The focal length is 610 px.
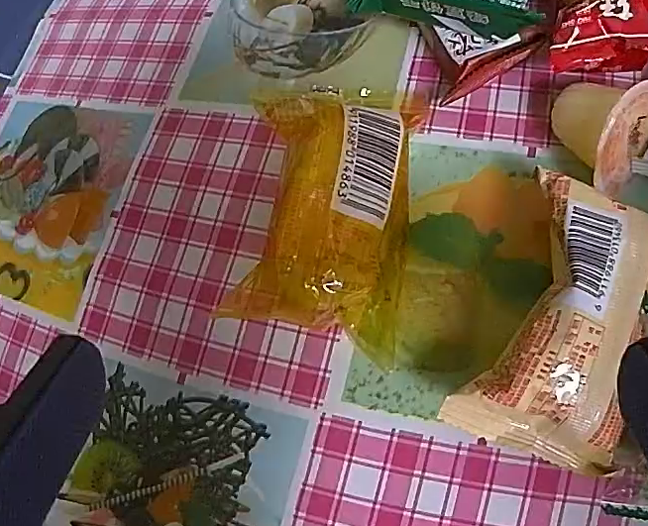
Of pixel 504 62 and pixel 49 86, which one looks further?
pixel 49 86

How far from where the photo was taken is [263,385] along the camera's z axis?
0.243 m

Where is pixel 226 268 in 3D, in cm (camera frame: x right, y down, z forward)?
(-4.3, 0.3, 26.5)

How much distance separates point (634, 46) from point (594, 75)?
0.112 feet

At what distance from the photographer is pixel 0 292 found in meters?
0.294

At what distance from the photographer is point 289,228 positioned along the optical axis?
21.0cm

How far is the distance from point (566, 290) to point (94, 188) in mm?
233

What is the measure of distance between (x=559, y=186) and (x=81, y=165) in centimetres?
24.1

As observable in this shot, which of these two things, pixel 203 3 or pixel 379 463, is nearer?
pixel 379 463

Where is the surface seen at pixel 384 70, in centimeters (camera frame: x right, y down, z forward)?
(2.9, -9.1, 27.9)

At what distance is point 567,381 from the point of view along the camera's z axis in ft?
0.583

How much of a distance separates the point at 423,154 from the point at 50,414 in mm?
204

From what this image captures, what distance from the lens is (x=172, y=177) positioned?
0.289 meters

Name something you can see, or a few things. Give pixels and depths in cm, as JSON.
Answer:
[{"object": "snack packets", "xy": [565, 188], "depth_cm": 20.0}]

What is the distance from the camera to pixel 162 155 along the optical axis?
0.970ft

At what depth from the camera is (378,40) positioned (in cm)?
28.6

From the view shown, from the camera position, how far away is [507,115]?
25.4 centimetres

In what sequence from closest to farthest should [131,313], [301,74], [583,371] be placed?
[583,371], [131,313], [301,74]
